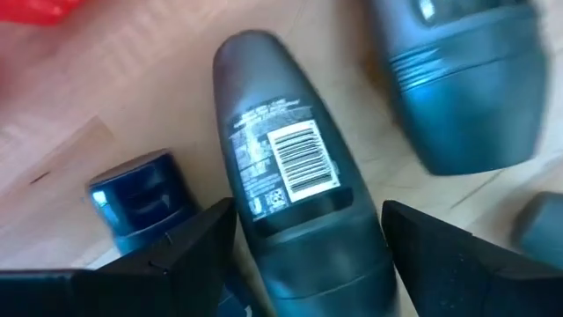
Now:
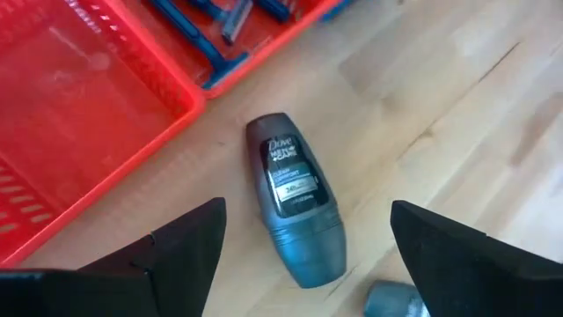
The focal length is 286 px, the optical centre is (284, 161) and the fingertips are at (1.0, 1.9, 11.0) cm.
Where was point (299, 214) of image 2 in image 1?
[467, 16]
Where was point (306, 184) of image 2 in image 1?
out of view
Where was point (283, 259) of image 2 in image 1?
[405, 121]
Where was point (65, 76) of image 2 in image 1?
out of view
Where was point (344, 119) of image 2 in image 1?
out of view
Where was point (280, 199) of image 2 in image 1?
out of view
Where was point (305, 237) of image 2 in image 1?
[476, 64]
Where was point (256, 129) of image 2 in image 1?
out of view
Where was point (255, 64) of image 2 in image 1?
out of view
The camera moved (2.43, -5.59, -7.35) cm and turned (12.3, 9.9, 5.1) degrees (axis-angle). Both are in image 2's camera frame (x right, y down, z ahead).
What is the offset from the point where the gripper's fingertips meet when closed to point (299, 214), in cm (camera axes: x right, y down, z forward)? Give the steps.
In image 1: (467, 16)
Lens distortion: small
Corrected for the turn = (467, 16) rotated by (-12.3, -9.9, -5.1) degrees = (384, 84)
Parallax in y = 84 - 214 = -130 px
Pixels from centre = 84 - 161 = -77 px
Depth = (focal length * move down - pixels from centre * move ahead) / parallax = (286 * (-5.59) - (-77) * (-7.35)) / (-130) = (-1598.74 - 565.95) / (-130) = -2164.69 / (-130) = 16.7 cm
Right of the camera = (x - centre x) * depth / focal length = (299 - 284) * 16.7 / 286 = 0.9 cm
Down from the camera = (y - centre y) * depth / focal length = (214 - 161) * 16.7 / 286 = 3.1 cm
From the fingertips = (right, down, depth) - fingertips = (0.9, 3.1, 16.7) - (1.0, 1.9, 11.0) = (-0.1, 1.2, 5.7) cm
Would the fingertips close on that exact spot? no
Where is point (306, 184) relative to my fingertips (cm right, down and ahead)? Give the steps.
In image 1: out of view, so can't triangulate
Depth ≈ 17.0 cm
Right of the camera = (x - centre x) * depth / focal length = (306 - 284) * 17.0 / 286 = 1.3 cm
Down from the camera = (y - centre y) * depth / focal length = (184 - 161) * 17.0 / 286 = 1.4 cm
From the fingertips = (right, down, depth) - fingertips = (1.3, 1.4, 17.0) - (1.0, 1.9, 11.0) = (0.3, -0.5, 6.0) cm
Would the fingertips close on that exact spot? no
